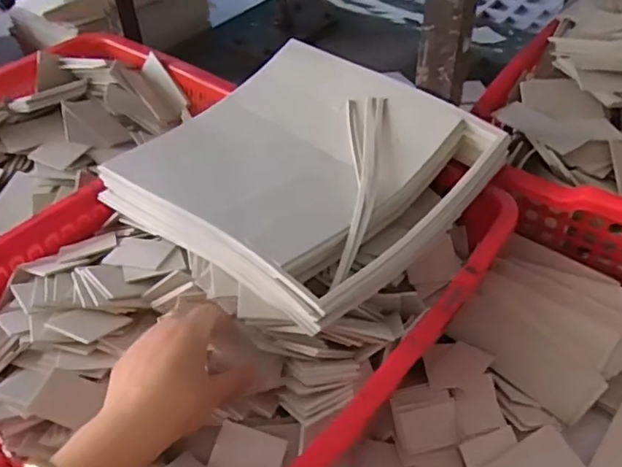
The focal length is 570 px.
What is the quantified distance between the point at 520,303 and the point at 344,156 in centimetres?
22.7

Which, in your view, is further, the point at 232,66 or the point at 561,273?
the point at 232,66

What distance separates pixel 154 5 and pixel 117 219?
58.1cm

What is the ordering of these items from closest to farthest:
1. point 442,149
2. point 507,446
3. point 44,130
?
point 507,446 → point 442,149 → point 44,130

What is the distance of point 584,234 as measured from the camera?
579 mm

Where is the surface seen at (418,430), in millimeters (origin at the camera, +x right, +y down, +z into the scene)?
(98, 179, 517)

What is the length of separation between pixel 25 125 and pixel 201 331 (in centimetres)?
50.8

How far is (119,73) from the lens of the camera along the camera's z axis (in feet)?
2.542

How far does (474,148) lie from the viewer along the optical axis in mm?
558

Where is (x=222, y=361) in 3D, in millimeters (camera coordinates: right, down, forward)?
(-70, 102, 452)

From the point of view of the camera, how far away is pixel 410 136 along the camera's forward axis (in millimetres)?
561

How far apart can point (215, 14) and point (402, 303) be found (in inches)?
38.13

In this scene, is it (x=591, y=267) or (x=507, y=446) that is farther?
(x=591, y=267)

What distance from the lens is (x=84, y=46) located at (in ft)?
2.796

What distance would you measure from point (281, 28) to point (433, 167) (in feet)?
1.755

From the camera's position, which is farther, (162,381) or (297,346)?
(297,346)

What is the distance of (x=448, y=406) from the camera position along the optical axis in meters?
0.524

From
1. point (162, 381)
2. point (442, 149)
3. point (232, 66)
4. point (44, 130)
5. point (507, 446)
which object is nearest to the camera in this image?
point (162, 381)

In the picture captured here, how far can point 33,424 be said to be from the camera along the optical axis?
16.24 inches

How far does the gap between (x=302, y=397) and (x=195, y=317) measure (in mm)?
102

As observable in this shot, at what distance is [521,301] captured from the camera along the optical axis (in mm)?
561

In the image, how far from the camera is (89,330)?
1.567ft

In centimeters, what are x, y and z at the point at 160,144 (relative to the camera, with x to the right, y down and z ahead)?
(-14.8, -8.7, 55.5)
